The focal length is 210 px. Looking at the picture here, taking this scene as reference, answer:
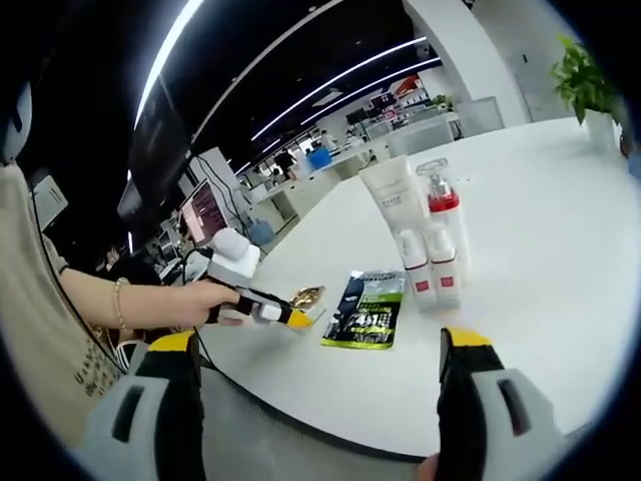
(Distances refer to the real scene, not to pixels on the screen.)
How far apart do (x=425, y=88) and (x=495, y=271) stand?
225.40 inches

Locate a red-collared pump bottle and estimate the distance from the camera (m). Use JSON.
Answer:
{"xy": [442, 205], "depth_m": 0.198}

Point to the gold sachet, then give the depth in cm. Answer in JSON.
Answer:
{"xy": [310, 296], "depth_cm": 41.5}

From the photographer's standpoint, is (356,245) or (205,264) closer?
(356,245)

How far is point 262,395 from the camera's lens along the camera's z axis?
24.3 cm

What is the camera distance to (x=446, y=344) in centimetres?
8.1

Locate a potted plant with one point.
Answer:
[586, 75]

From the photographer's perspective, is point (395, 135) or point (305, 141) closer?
point (395, 135)

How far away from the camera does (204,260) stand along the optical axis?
67.9 cm

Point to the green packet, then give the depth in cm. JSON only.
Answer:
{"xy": [366, 319], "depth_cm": 28.6}

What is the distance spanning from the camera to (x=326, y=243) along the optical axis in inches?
23.73

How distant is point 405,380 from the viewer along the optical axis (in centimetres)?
17.7

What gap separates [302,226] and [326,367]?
659 millimetres

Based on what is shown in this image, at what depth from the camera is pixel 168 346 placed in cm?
7.5

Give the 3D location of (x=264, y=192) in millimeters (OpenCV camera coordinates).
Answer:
(-1026, -899, 3869)

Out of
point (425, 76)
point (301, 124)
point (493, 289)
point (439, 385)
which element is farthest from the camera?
point (301, 124)

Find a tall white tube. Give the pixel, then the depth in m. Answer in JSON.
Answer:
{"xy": [394, 210], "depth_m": 0.236}

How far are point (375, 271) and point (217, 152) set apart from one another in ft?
16.143

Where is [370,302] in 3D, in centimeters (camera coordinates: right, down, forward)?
(8.0, 9.7, 31.2)

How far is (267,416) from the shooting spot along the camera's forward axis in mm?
208

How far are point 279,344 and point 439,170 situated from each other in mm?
354

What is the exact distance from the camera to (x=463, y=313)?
20.2 centimetres
